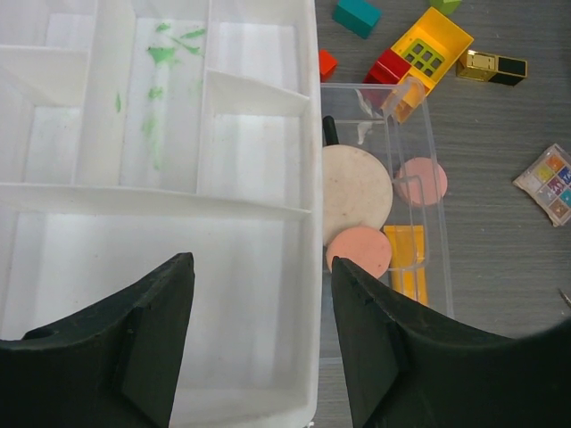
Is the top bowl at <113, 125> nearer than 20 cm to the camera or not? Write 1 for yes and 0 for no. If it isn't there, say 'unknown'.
unknown
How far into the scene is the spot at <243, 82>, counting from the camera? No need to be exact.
Roughly 19 cm
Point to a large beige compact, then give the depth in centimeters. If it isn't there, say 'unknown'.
<356, 191>, 33 cm
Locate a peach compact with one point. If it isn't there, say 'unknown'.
<359, 251>
